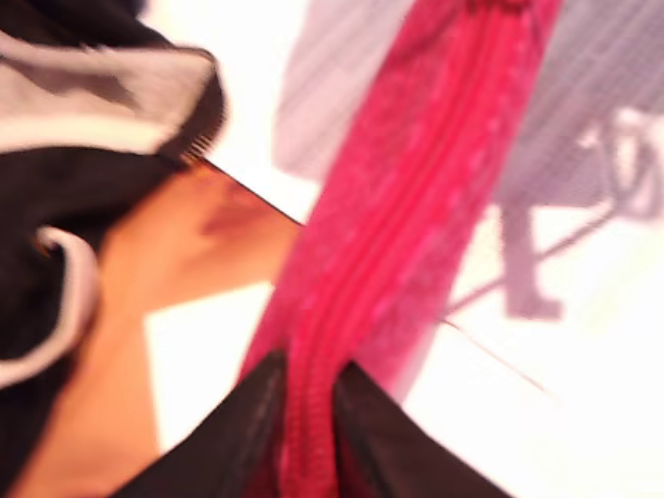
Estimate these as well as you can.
Measured from the camera, the closer of the zipper at pixel x=427, y=147 and the spot at pixel x=161, y=53 is the zipper at pixel x=427, y=147.
The spot at pixel x=299, y=223 sits 0.28 m from the camera.
The scene depth at the spot at pixel x=259, y=242 is 0.28 m.
The 3D distance between the zipper at pixel x=427, y=147 and the spot at pixel x=299, y=223 comes to 0.15 m.
Of the two, the spot at pixel x=181, y=226 and the spot at pixel x=414, y=450, the farther is the spot at pixel x=181, y=226.
From the lens, the spot at pixel x=299, y=59 is about 0.32 m away.
Along the camera's viewing axis, the spot at pixel x=593, y=163 is 0.28 m out.
The 3D distance between the spot at pixel x=259, y=242 and the spot at pixel x=161, y=53 comes to 0.10 m.
